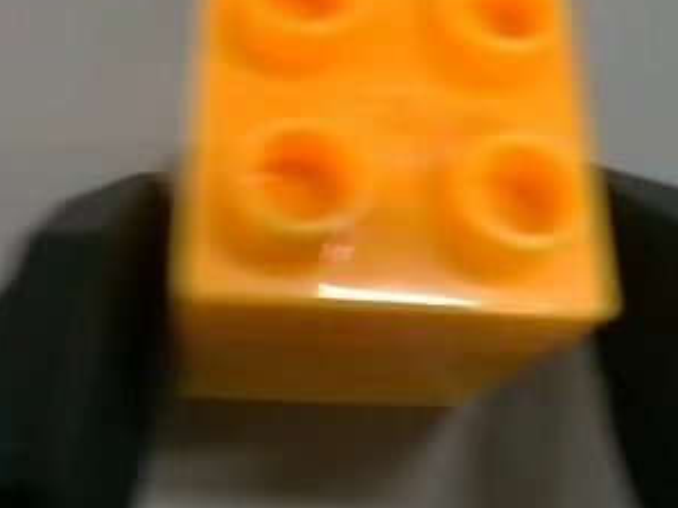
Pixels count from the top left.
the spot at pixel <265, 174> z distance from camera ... 3.0 in
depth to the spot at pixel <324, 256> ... 2.9 in
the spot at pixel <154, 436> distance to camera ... 3.7 in
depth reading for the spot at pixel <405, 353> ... 3.4 in
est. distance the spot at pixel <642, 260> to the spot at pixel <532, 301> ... 0.7 in
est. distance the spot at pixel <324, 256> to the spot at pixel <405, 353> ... 0.7 in
